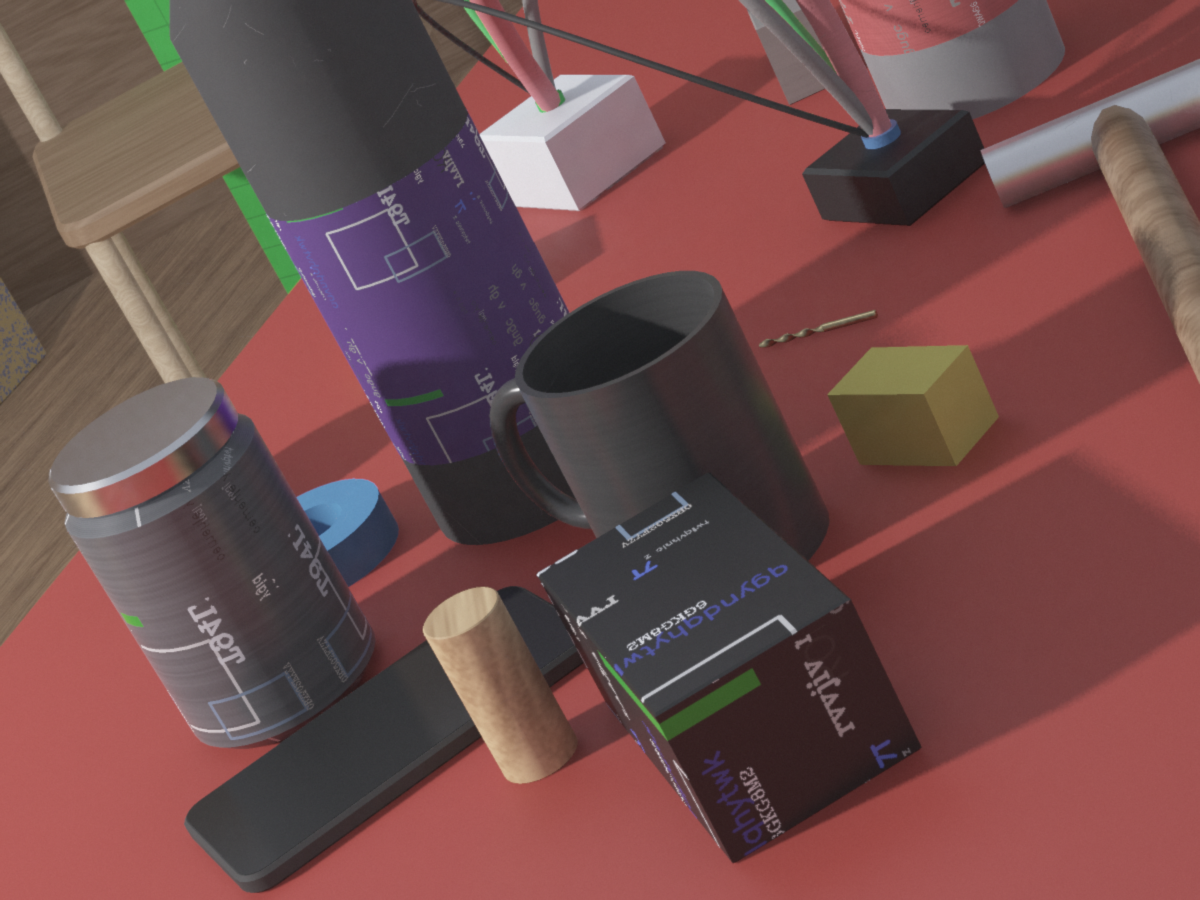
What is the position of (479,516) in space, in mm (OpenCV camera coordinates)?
(-48, 27, 1062)

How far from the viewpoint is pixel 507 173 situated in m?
1.373

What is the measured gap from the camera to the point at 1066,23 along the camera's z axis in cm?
127.4

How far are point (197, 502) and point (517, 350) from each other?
148 millimetres

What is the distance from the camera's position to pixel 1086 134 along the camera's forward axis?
1.102 meters

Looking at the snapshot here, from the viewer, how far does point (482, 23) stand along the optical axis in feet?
4.380

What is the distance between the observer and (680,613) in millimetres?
829

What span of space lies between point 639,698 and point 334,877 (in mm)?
163

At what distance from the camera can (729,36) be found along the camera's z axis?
1.476 metres

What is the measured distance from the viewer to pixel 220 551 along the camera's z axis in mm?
966

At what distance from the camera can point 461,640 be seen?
2.868ft

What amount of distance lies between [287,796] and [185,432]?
0.136 metres

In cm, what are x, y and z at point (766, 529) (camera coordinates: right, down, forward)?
(5.3, 2.5, 85.1)

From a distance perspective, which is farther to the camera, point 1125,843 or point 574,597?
point 574,597

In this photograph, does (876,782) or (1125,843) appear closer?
(1125,843)

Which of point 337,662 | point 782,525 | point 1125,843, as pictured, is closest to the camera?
point 1125,843

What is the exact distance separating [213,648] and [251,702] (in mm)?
27
